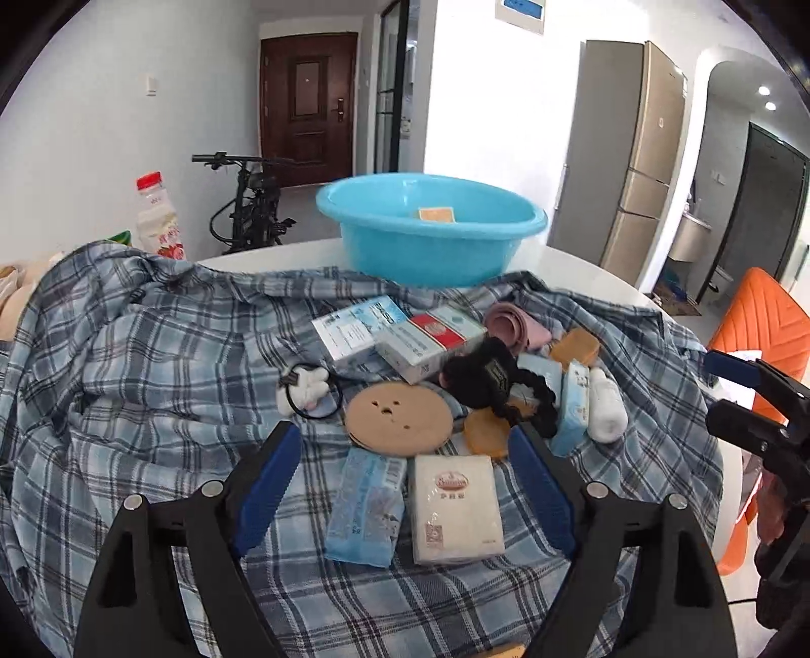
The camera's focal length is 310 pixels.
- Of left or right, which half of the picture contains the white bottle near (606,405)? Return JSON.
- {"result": "right"}
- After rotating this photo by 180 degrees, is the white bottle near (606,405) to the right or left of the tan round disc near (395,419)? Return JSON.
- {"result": "left"}
